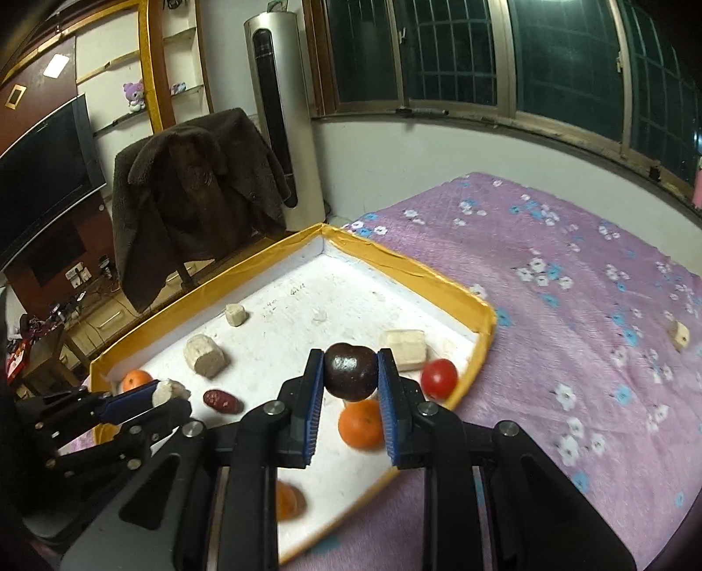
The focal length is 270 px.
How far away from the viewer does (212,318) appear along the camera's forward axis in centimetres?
25.9

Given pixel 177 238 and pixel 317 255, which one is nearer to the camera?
pixel 317 255

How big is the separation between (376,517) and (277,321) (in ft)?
0.63

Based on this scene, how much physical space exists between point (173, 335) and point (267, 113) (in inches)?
66.95

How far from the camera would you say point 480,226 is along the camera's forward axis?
15.17 inches

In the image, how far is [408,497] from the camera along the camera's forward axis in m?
0.13

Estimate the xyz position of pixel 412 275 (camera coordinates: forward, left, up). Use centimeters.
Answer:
(25.1, -6.2, 1.3)

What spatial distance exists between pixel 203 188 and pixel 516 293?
903 mm

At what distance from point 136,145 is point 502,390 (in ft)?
3.21

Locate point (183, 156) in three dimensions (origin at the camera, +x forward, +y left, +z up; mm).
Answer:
(669, 526, 426)

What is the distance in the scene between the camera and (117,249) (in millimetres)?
576

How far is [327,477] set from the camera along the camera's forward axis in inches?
5.80

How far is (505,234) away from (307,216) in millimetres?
1764

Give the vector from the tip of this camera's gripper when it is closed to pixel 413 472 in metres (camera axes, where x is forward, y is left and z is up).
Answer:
(0.016, -0.043, -0.085)

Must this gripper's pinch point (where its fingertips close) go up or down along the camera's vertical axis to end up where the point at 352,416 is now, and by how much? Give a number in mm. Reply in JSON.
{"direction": "down", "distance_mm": 43}

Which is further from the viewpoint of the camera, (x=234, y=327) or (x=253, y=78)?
(x=253, y=78)

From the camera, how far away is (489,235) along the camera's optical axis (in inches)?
14.20

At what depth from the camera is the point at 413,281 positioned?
25.2 centimetres

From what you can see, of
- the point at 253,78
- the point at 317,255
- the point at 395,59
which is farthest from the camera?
the point at 253,78

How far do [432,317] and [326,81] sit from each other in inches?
78.71

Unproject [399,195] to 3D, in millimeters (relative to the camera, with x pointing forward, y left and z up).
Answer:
(1604, -321, 588)

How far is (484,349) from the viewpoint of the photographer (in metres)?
0.17

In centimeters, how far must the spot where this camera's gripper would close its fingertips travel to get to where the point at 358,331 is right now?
11.1

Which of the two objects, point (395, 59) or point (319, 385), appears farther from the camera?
point (395, 59)

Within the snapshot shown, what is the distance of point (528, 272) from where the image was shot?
0.942 feet

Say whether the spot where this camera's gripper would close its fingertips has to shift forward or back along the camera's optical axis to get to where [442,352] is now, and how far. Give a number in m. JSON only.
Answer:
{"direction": "forward", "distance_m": 0.087}

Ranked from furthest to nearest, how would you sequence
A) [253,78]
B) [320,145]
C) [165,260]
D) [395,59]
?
[320,145], [253,78], [395,59], [165,260]
